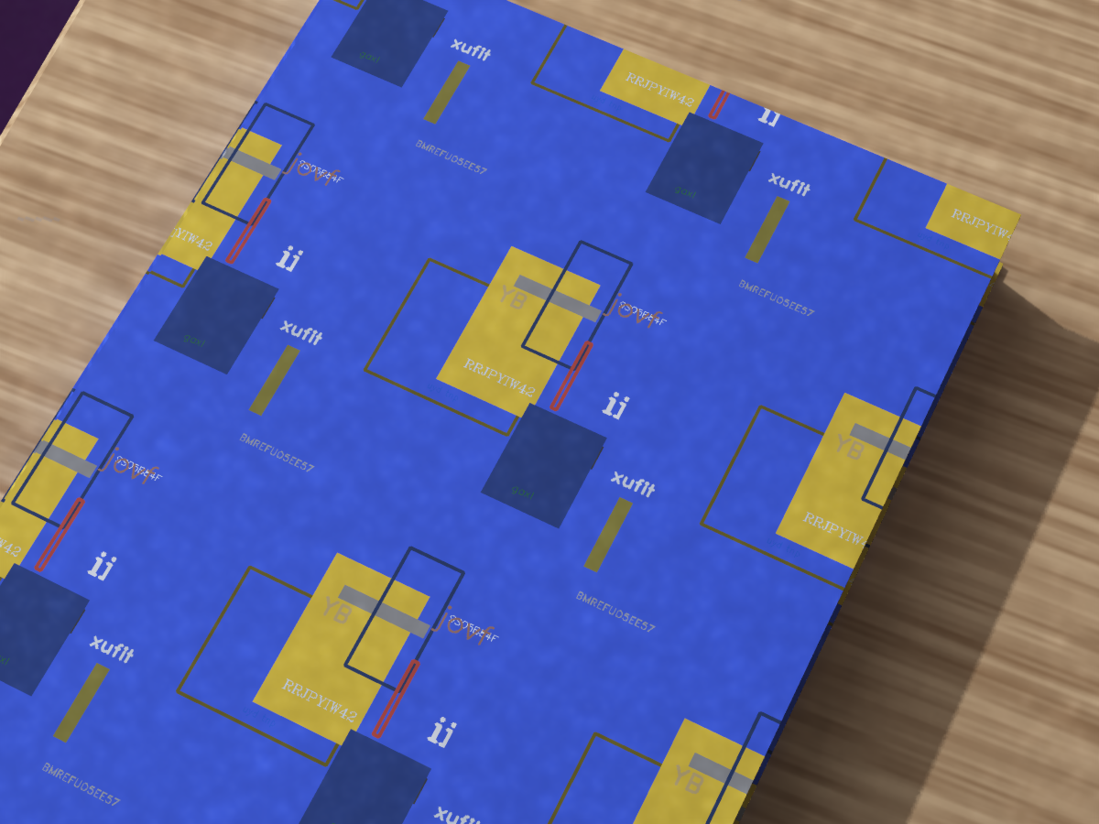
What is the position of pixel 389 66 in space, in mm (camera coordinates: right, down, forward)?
(-28, -60, 392)

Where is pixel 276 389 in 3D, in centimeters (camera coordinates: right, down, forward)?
(-4.4, -0.4, 36.8)

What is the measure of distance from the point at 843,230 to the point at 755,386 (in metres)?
0.033

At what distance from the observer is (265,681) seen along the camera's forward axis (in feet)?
1.144

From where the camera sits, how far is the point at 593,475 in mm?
361

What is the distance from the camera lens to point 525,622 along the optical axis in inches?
13.85

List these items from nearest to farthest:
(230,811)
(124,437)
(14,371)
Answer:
(230,811)
(124,437)
(14,371)

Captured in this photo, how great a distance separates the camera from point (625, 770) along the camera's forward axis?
13.48 inches

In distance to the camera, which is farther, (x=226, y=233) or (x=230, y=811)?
(x=226, y=233)

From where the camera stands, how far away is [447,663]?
0.349 m

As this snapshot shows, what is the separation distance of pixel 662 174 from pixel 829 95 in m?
0.045

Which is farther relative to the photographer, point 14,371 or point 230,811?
point 14,371

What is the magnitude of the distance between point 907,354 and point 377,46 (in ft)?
0.349

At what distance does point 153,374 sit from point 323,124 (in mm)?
53

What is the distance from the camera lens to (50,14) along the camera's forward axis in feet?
4.845

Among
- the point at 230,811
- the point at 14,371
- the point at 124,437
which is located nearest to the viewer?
the point at 230,811

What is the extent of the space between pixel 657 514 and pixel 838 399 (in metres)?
0.036

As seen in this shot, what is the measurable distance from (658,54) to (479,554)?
0.360ft

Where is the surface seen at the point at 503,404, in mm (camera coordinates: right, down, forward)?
(-7, -1, 367)

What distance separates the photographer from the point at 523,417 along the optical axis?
0.366 m

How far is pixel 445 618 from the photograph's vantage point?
352mm

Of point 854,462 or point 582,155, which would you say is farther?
point 582,155

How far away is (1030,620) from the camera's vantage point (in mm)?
370
